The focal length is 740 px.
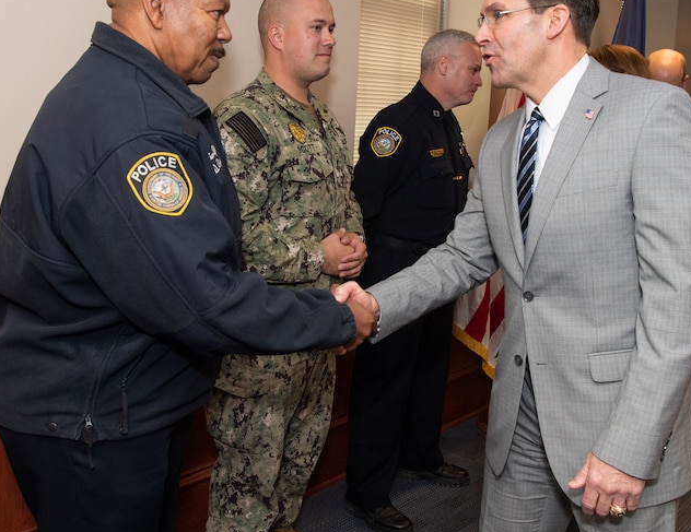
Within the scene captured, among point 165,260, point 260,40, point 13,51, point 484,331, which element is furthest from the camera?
point 484,331

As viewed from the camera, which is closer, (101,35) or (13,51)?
(101,35)

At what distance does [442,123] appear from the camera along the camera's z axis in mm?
2835

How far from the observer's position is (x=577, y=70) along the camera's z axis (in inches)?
55.7

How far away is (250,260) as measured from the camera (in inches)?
81.3

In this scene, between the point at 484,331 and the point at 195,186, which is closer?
the point at 195,186

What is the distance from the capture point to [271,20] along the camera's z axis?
88.8 inches

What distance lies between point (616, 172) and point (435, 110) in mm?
1599

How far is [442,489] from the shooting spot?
9.80ft

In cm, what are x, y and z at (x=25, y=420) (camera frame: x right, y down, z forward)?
(-55, 27, 132)

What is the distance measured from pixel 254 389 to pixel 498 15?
122cm

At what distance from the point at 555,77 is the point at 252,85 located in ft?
3.40

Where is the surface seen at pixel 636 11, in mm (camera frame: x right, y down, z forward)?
(1834, -1604, 4544)

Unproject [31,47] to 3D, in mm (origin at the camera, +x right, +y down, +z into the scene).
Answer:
(-811, -566, 1935)

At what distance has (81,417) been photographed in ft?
4.26

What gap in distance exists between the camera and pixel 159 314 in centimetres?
122

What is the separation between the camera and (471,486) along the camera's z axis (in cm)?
301

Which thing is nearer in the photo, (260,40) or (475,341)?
(260,40)

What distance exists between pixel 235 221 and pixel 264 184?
58cm

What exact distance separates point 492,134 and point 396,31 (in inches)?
82.0

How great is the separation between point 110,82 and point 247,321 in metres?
0.46

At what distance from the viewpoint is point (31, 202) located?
4.02ft

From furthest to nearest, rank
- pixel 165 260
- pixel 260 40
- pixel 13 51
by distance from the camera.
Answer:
1. pixel 260 40
2. pixel 13 51
3. pixel 165 260
